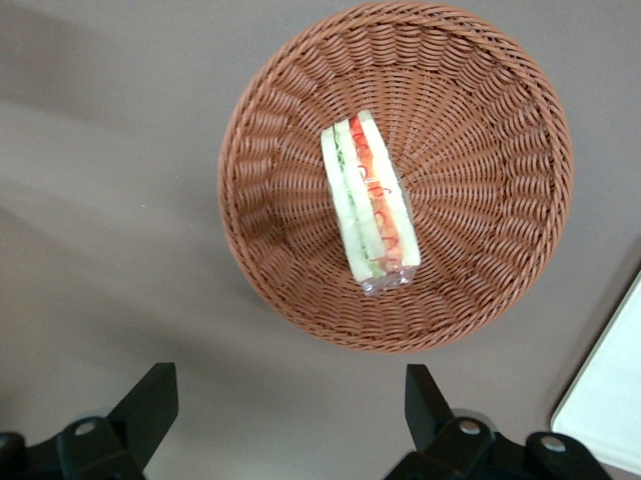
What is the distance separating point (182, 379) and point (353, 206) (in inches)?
11.99

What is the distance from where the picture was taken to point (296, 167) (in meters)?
0.366

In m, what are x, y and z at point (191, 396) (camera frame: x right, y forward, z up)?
(-0.154, 0.453, -0.178)

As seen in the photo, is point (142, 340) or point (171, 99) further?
point (142, 340)

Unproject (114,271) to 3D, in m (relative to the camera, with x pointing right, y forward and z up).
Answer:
(-0.226, 0.419, -0.028)

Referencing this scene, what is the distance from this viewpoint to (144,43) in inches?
14.10

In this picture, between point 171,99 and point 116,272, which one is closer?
point 171,99

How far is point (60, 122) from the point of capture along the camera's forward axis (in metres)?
0.381

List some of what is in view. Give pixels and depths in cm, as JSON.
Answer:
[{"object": "cream-white tray", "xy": [611, 390], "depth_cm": 41.6}, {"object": "round reddish-brown basket", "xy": [290, 290], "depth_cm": 36.8}, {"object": "sandwich", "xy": [368, 210], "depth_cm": 28.5}]

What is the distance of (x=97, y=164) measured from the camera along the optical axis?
1.279 feet

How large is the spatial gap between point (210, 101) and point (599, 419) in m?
0.529

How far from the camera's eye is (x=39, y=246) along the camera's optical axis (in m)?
0.417

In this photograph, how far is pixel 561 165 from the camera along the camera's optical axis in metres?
0.306

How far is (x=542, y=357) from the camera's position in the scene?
414 millimetres

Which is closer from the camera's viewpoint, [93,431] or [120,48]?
[93,431]

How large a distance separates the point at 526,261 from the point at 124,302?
1.341 ft

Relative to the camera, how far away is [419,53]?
1.055ft

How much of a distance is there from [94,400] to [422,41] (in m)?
0.521
